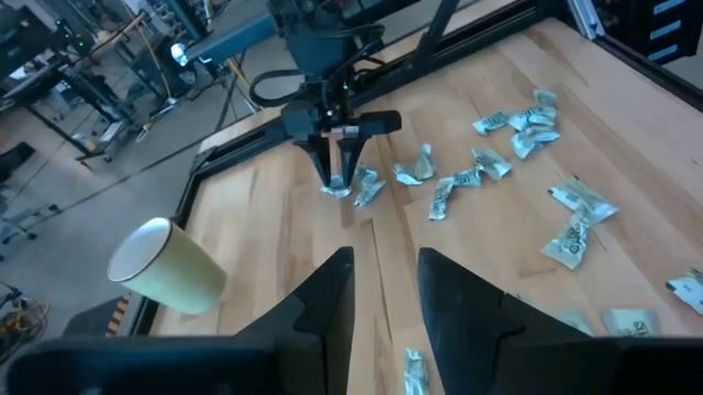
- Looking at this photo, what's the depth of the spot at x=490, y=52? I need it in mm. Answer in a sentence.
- From where the picture was taken, the spot at x=490, y=52 is about 585mm away.
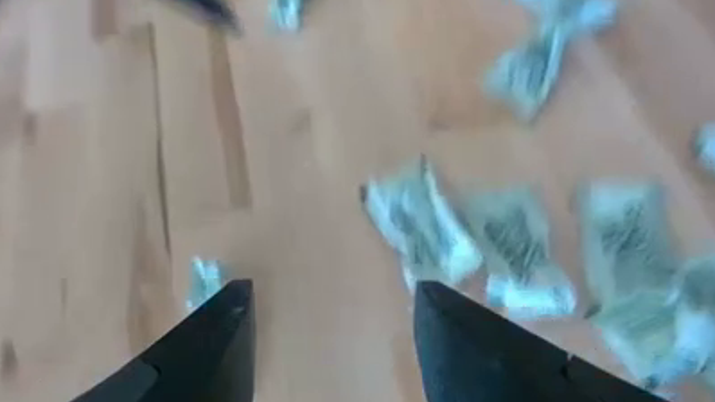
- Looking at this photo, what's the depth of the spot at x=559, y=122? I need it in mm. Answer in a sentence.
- From where the picture was taken, the spot at x=559, y=122 is about 273mm away.
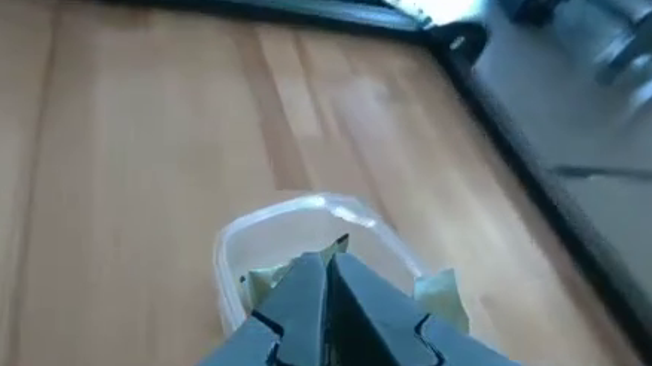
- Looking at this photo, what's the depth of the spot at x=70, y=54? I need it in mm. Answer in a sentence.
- From where the picture was taken, the spot at x=70, y=54 is about 330mm away.
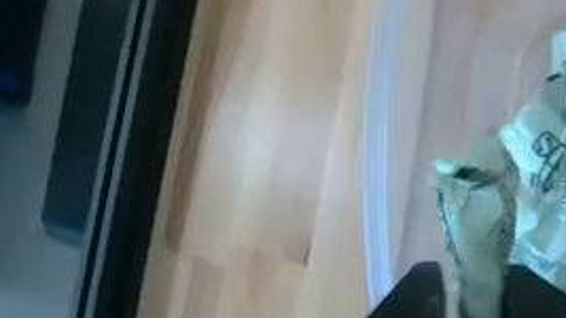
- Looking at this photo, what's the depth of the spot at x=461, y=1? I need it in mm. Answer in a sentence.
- From where the picture was taken, the spot at x=461, y=1 is about 208mm away.
